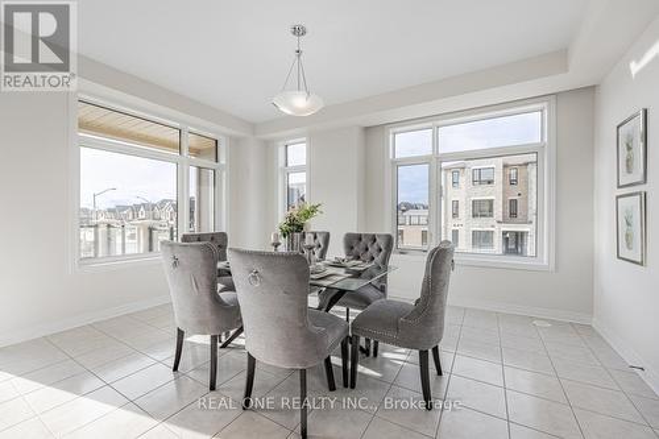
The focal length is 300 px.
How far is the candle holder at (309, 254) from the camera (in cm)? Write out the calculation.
Opposite edges: (310, 243), (310, 266)
Real span ~ 20.0 cm
Apparent span = 266 - 243 = 23 px
Depth = focal length * real span / apparent span = 300 * 20.0 / 23 = 260.9 cm
